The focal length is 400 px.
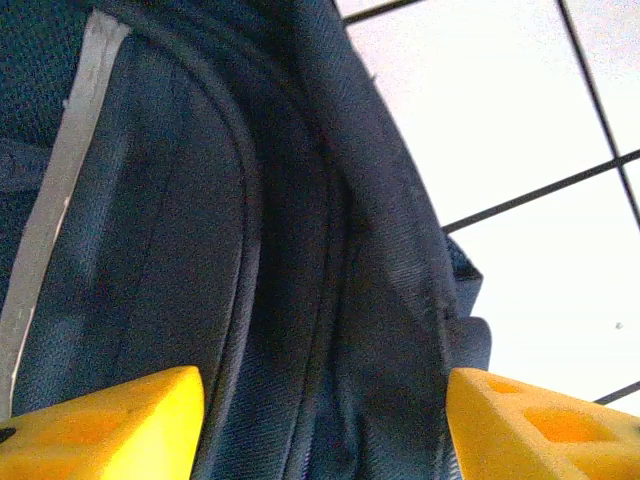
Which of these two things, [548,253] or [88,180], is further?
[548,253]

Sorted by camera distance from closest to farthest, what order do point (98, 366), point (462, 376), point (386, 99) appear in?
point (462, 376) → point (98, 366) → point (386, 99)

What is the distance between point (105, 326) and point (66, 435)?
0.197 ft

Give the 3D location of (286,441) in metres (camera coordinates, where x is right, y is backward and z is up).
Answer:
(-0.009, -0.108, -0.055)

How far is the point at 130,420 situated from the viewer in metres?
0.066

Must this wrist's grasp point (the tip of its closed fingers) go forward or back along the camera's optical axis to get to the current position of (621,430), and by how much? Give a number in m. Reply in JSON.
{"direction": "back", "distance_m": 0.029}

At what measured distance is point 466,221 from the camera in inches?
6.84

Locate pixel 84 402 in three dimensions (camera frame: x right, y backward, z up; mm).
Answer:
(-42, -71, -29)

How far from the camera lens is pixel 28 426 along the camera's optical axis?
0.206ft

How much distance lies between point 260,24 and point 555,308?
16.9 centimetres

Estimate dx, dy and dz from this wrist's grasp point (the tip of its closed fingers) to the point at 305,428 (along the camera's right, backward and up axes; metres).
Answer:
(-0.005, -0.014, -0.017)

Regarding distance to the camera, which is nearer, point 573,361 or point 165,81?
point 165,81

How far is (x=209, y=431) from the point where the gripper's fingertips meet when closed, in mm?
33

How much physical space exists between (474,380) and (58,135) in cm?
13.4

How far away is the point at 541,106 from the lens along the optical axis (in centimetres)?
17.6

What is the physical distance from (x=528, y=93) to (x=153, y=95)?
0.513 feet

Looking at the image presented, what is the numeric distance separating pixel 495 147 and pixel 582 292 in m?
0.077

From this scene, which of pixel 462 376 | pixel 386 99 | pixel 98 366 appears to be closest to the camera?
pixel 462 376

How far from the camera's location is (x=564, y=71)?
0.177 m

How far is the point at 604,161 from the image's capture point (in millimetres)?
179

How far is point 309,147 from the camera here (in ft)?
0.412

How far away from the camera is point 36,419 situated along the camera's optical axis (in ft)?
0.212

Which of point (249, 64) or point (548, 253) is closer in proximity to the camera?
point (249, 64)

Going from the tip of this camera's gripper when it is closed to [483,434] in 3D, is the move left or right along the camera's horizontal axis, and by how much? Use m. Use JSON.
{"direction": "right", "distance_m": 0.031}

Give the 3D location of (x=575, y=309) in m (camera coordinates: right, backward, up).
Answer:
(0.117, -0.178, -0.030)

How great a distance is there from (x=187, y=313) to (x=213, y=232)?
0.024 metres

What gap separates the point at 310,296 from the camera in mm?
116
